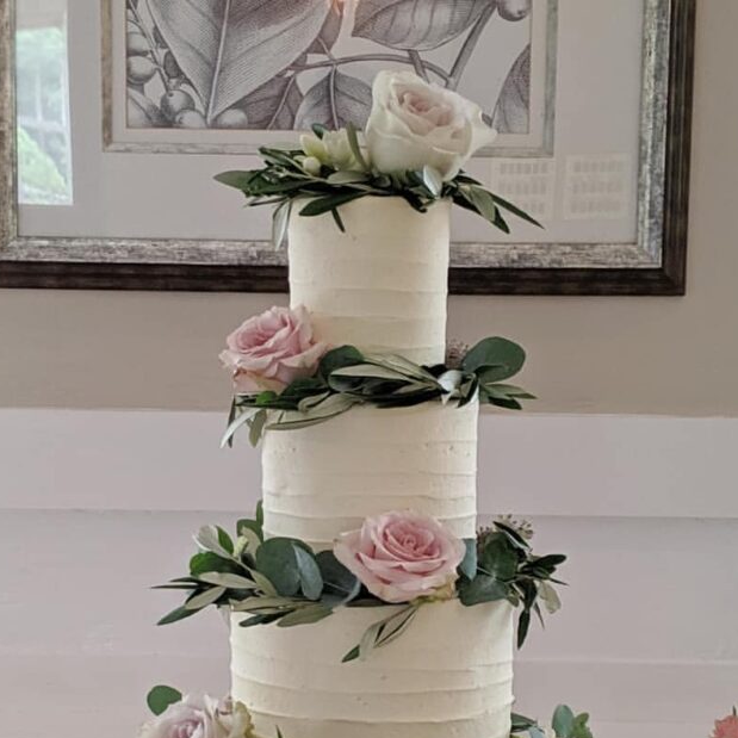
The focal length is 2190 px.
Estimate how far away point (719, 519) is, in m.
2.095
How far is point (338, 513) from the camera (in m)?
1.547
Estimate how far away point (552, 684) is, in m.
2.107
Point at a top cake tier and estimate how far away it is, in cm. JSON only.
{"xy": [374, 276], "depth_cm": 153.4}
